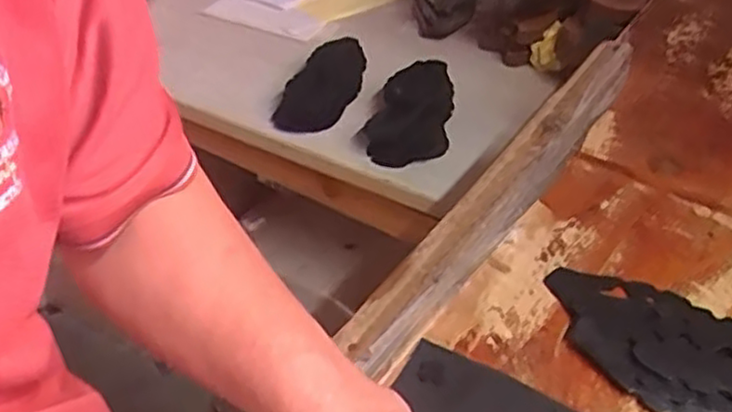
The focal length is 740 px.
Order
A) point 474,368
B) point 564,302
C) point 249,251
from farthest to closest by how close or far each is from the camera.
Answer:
1. point 564,302
2. point 474,368
3. point 249,251

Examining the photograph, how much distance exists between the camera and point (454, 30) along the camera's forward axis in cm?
126.1

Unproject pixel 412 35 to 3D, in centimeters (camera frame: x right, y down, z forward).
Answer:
(8.3, -30.0, 130.2)

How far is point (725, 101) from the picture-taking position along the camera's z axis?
763mm

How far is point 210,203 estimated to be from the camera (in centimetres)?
41.5

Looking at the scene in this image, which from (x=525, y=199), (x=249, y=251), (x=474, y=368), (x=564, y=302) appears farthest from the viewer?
(x=525, y=199)

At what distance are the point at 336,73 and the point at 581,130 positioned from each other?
0.49m

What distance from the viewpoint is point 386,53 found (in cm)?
130.6

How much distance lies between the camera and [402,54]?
1.30m

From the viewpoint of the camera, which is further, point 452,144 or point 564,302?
point 452,144

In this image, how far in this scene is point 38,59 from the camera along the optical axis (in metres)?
0.26

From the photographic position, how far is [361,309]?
0.47m

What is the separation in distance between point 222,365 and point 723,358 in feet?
1.02

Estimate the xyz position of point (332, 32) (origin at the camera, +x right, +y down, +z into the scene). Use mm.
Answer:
(-57, -295, 1255)

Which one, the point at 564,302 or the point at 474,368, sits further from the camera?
the point at 564,302

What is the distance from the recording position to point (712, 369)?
0.46 m

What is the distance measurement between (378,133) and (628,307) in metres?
0.53

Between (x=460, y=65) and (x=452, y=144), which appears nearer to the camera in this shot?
(x=452, y=144)

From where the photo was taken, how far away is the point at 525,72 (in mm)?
1221

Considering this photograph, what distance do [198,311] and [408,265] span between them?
0.17m

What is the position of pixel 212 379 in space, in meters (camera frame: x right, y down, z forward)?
(-0.078, 0.088, 0.377)

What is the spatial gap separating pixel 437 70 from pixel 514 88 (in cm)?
16.3

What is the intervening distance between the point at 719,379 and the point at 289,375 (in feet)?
0.89
